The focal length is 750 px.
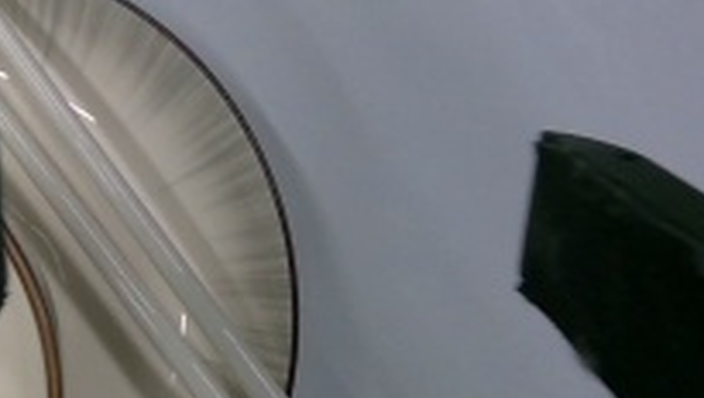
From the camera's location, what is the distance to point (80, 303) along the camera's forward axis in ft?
0.62

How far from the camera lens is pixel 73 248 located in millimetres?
191

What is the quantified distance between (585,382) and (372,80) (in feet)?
0.35

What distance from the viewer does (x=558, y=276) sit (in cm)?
10.2

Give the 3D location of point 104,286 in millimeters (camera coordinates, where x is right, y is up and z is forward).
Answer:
(-65, -24, 193)

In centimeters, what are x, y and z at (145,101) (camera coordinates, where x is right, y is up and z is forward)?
(-5.3, 2.5, 18.7)

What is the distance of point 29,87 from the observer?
186 millimetres

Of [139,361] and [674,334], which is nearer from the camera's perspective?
[674,334]

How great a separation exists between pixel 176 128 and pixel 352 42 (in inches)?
2.57

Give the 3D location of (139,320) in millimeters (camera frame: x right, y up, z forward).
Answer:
(-56, -32, 193)

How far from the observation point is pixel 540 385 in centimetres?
23.7

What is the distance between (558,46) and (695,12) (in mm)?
49

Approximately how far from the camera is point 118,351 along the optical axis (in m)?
0.19

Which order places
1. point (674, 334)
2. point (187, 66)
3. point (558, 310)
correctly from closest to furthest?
1. point (674, 334)
2. point (558, 310)
3. point (187, 66)

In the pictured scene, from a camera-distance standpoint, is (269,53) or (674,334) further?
(269,53)

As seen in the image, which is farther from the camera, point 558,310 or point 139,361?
point 139,361

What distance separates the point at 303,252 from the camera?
0.22 metres

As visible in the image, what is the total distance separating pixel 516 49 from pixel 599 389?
4.08 inches

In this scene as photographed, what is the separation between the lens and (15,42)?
17.9 centimetres

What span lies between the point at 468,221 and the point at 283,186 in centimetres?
5.7

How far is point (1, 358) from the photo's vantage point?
0.571 ft

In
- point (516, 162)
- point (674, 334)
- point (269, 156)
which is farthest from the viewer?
point (516, 162)

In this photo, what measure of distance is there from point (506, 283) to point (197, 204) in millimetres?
97
